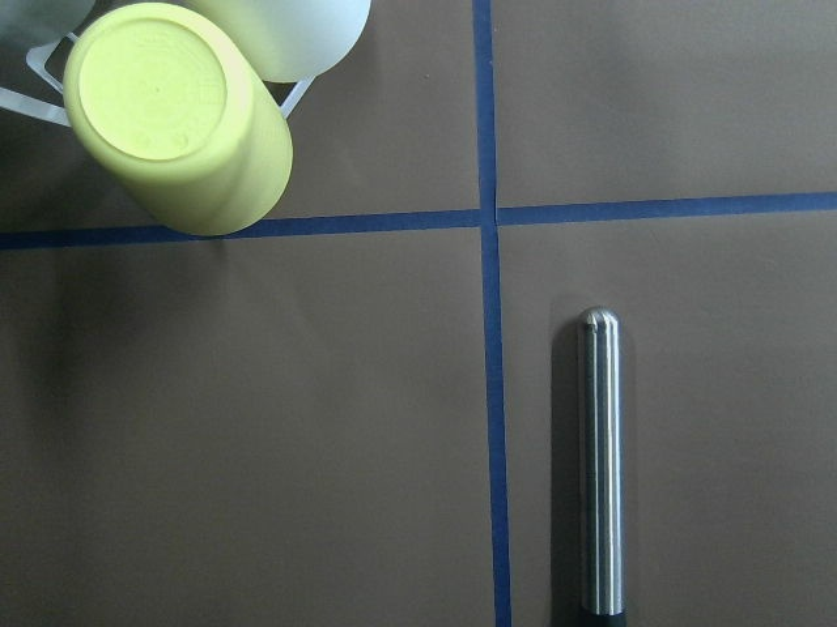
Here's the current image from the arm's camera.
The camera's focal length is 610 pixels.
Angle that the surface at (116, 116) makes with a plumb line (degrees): 76
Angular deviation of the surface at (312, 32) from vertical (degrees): 10
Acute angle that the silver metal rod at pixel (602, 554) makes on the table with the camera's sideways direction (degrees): 88
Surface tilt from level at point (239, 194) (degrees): 86
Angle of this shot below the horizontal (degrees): 84
